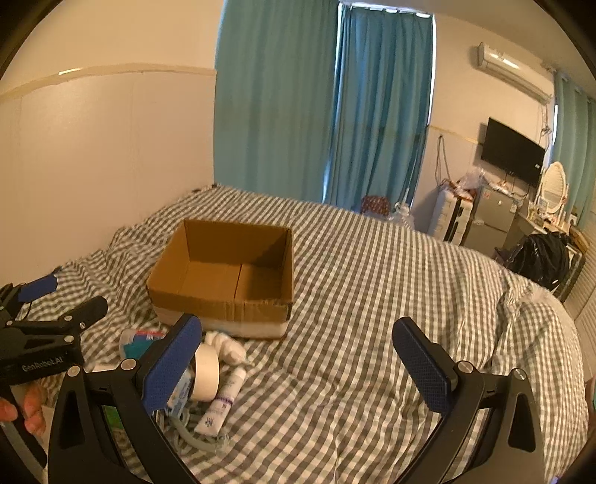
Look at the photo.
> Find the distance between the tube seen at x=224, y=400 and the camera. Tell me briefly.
It's roughly 0.22 meters from the lens.
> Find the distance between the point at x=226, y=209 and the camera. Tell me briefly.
It's roughly 0.69 meters from the lens.
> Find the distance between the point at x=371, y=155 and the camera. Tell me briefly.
It's roughly 2.06 meters from the lens.
